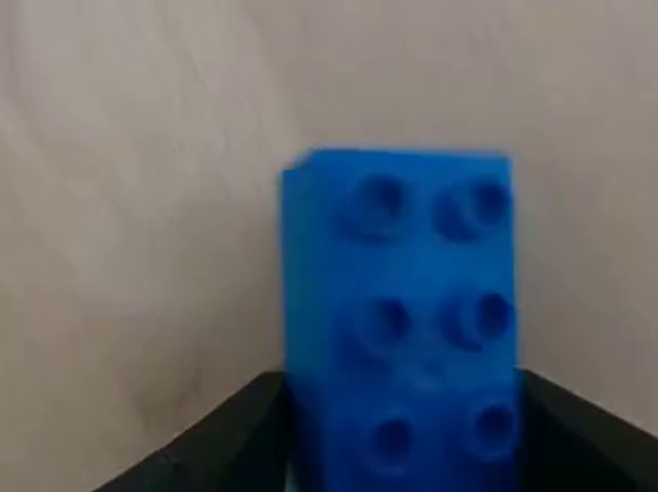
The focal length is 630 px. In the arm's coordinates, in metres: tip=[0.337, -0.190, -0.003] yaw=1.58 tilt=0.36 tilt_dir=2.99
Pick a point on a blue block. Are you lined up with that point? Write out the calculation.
Blue block: at (400, 363)
Going straight down, the gripper lands at: (391, 395)
Error right in the image ≈ -0.003 m
Error up in the image ≈ 0.009 m
Image right, in the arm's axes = (cos(yaw), sin(yaw)) = (cos(1.58), sin(1.58)) = (-0.009, 1.000)
Image up, in the arm's axes = (-sin(yaw), cos(yaw)) = (-1.000, -0.009)
Move = error right × image right + error up × image up = -0.003 × (-0.009, 1.000) + 0.009 × (-1.000, -0.009) = (-0.009, -0.003) m
New position = tip + move = (0.337, -0.190) + (-0.009, -0.003) = (0.328, -0.193) m
Distance to move = √((-0.009)² + (-0.003)²) = 0.009 m
Lined up (within 0.02 m)? 0.009 < 0.02, so yes
